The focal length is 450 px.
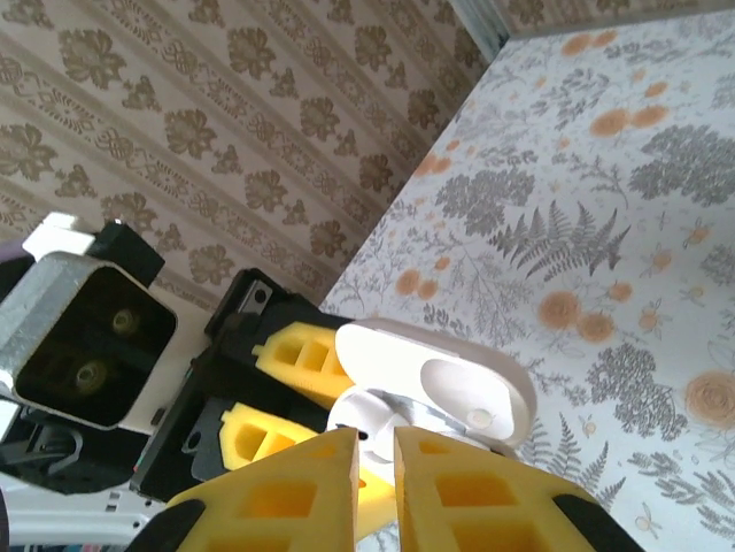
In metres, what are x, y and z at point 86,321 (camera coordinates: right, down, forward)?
(-0.079, 0.013, 0.124)

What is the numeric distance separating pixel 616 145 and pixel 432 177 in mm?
267

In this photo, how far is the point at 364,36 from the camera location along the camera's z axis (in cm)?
69.6

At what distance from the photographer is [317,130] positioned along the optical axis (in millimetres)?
708

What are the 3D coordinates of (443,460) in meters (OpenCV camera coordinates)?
(0.012, 0.031, 0.074)

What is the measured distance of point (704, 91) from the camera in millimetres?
450

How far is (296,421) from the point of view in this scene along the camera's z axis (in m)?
0.173

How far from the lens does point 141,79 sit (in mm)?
571

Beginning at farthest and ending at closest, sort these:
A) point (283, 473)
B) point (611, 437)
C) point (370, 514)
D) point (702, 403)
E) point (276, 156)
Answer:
point (276, 156)
point (611, 437)
point (702, 403)
point (370, 514)
point (283, 473)

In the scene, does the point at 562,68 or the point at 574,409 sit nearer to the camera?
the point at 574,409

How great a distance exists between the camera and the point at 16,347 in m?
0.113

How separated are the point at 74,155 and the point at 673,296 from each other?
67.9 cm

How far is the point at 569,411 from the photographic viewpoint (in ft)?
1.264

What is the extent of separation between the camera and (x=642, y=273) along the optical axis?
1.317ft

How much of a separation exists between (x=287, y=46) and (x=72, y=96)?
288 mm

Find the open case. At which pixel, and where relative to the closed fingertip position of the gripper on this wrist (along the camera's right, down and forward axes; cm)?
[442, 385], offset (1.6, -0.9, 1.6)

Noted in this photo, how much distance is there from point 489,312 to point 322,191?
0.374 meters
